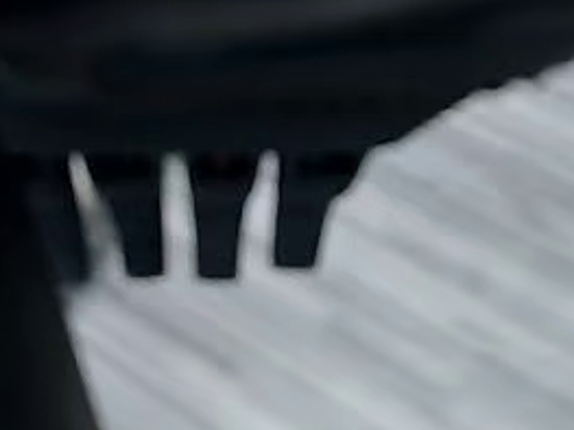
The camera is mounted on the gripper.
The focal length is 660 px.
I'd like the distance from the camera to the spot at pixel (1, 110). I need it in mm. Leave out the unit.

61

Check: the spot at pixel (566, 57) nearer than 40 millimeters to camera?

nope

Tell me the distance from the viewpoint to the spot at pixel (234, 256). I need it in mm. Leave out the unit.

131

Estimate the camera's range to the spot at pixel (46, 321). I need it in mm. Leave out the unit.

69

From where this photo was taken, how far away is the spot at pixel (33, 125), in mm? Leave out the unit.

65

